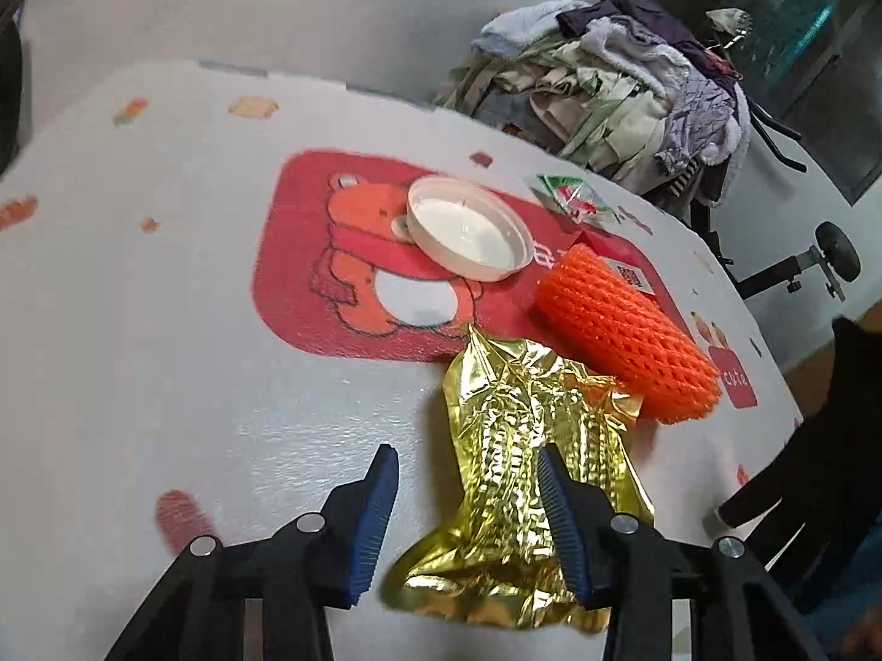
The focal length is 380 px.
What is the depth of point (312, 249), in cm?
18.4
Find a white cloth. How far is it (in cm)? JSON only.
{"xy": [637, 54], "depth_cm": 58.3}
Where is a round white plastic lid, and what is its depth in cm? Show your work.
Pixel: (468, 229)
Edge pixels: (408, 189), (522, 268)
Span in the image = √((522 - 408)² + (268 - 189)²) = 139 px
Actual span ≈ 9.0 cm
Distance from the camera = focal length · actual span / span in the image = 380 · 9.0 / 139 = 24.6 cm
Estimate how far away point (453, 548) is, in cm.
11.8
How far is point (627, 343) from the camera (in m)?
0.189
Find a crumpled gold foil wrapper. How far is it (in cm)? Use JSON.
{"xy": [518, 487], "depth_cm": 13.2}
